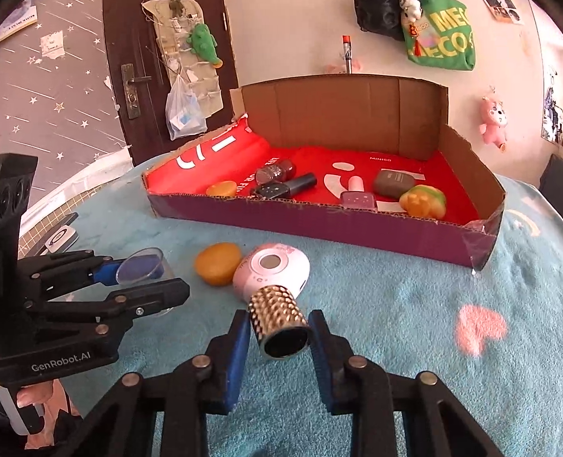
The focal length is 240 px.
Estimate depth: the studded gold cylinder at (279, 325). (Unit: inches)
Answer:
3.8 in
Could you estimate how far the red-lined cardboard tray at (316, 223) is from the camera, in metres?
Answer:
0.187 m
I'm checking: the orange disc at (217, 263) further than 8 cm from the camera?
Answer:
yes
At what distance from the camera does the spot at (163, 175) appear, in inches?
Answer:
10.9 in
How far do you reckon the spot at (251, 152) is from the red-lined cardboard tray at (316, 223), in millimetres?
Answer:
259 mm
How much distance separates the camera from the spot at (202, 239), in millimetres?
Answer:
226 mm
